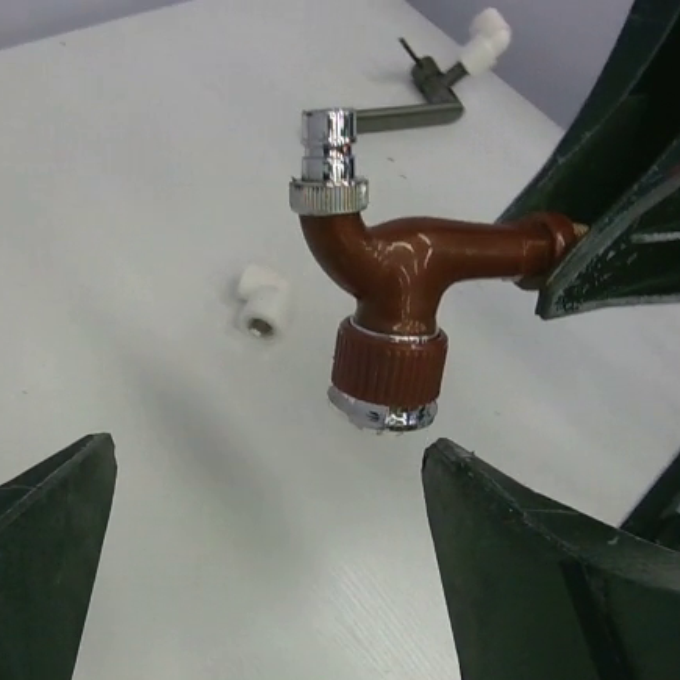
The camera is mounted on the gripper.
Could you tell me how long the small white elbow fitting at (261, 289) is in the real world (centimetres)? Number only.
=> 5.7
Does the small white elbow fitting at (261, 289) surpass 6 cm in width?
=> No.
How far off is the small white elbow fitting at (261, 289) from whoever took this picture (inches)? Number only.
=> 19.1
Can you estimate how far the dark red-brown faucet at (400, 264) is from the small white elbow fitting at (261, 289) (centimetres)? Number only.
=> 30.5
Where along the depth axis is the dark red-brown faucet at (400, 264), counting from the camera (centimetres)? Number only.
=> 18.5
